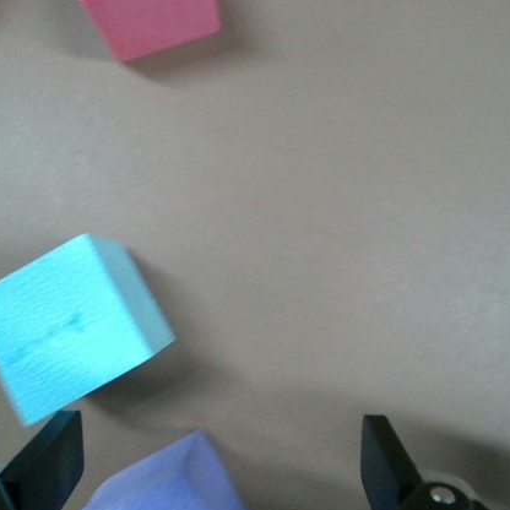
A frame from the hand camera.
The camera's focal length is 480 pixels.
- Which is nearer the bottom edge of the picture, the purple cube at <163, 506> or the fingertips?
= the purple cube at <163, 506>
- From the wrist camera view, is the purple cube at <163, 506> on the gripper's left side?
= yes
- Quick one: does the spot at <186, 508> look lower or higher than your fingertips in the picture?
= lower
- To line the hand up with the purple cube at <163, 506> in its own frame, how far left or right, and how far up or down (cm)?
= left 2.6 and down 4.0
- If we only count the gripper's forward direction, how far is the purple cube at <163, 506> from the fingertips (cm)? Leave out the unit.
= 2.3
